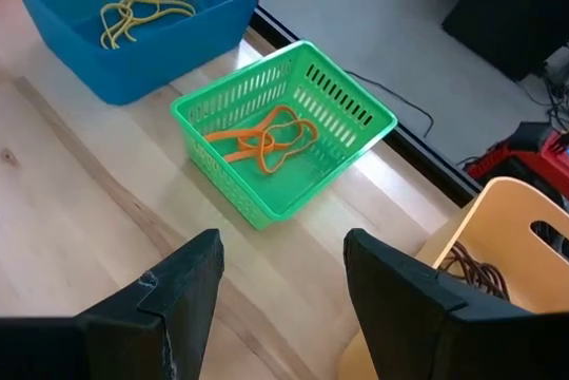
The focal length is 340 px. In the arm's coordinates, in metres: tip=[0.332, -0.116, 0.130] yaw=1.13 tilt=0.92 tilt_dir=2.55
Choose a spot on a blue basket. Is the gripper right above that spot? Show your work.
Blue basket: pixel (181, 40)
Spot straight below the gripper: (230, 321)
Offset right in the picture ≈ -0.057 m
Offset up in the picture ≈ 0.209 m
Picture right, in the arm's axes = (cos(yaw), sin(yaw)) = (cos(1.13), sin(1.13)) = (0.427, 0.904)
Picture up, in the arm's axes = (-sin(yaw), cos(yaw)) = (-0.904, 0.427)
Move = offset right × picture right + offset up × picture up = -0.057 × (0.427, 0.904) + 0.209 × (-0.904, 0.427) = (-0.213, 0.038) m
Goal = tip + move = (0.332, -0.116) + (-0.213, 0.038) = (0.119, -0.078) m
Length of the move = √((-0.213)² + 0.038²) = 0.216 m
Lined up (within 0.02 m)? 0.216 ≥ 0.02, so no
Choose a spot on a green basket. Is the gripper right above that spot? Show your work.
Green basket: pixel (296, 79)
Spot straight below the gripper: (230, 321)
Offset right in the picture ≈ 0.050 m
Offset up in the picture ≈ 0.213 m
Picture right, in the arm's axes = (cos(yaw), sin(yaw)) = (cos(1.13), sin(1.13)) = (0.427, 0.904)
Picture up, in the arm's axes = (-sin(yaw), cos(yaw)) = (-0.904, 0.427)
Move = offset right × picture right + offset up × picture up = 0.050 × (0.427, 0.904) + 0.213 × (-0.904, 0.427) = (-0.171, 0.136) m
Goal = tip + move = (0.332, -0.116) + (-0.171, 0.136) = (0.161, 0.020) m
Length of the move = √((-0.171)² + 0.136²) = 0.218 m
Lined up (within 0.02 m)? 0.218 ≥ 0.02, so no
